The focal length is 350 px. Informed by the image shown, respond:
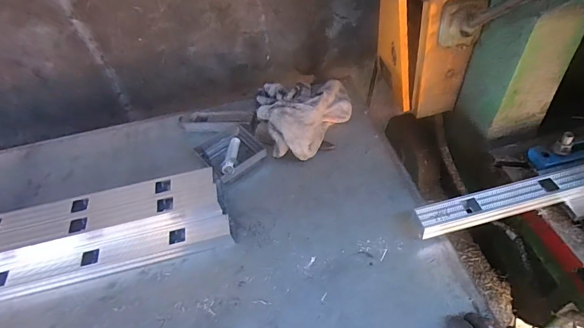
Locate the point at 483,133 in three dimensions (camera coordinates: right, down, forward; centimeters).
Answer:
(39.9, -6.4, 69.1)

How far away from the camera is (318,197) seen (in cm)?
61.2

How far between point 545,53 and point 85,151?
2.921 ft

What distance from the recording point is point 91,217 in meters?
0.589

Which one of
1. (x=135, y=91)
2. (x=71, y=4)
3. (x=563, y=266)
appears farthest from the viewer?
(x=135, y=91)

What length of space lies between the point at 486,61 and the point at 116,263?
75.2 centimetres

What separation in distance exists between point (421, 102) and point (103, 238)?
672 mm

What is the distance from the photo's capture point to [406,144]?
3.182 ft

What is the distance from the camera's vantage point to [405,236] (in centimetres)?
54.1

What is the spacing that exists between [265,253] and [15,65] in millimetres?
1114

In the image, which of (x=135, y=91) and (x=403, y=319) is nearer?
(x=403, y=319)

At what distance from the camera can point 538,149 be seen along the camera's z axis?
0.604 m

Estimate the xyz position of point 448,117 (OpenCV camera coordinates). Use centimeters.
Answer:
(37.8, -11.2, 80.8)

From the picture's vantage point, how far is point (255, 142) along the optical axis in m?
0.731

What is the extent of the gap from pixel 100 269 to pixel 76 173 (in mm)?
258

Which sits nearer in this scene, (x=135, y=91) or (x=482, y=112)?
(x=482, y=112)

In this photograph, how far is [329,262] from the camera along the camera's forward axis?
0.532 meters

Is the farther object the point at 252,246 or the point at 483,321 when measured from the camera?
the point at 252,246

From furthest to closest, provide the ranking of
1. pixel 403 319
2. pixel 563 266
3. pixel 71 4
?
pixel 71 4 > pixel 563 266 > pixel 403 319

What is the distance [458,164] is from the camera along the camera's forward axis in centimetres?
78.2

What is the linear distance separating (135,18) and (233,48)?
0.336 meters

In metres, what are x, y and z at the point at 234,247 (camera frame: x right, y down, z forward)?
(-0.091, 0.139, 0.579)

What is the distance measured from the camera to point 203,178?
1.969 feet
